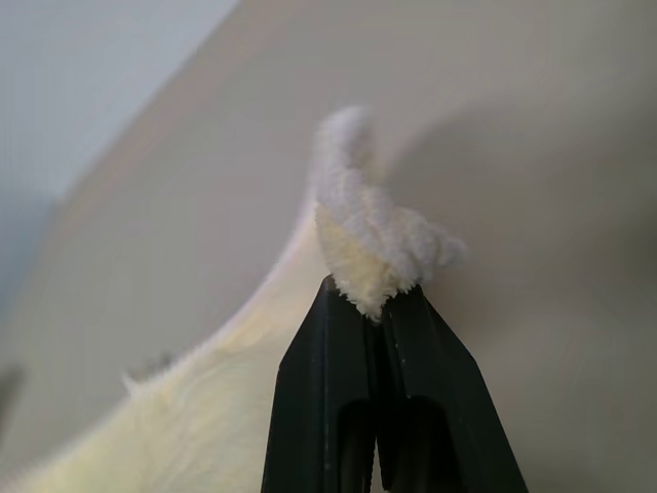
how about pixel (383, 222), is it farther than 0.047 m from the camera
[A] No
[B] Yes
B
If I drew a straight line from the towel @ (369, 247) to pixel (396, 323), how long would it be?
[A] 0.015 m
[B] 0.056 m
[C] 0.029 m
A
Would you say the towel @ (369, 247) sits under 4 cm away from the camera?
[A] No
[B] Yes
A
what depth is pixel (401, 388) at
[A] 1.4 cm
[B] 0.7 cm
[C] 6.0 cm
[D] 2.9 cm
C
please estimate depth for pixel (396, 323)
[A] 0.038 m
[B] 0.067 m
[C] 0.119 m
B
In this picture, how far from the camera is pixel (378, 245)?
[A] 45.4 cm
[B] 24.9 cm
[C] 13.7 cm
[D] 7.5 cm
D
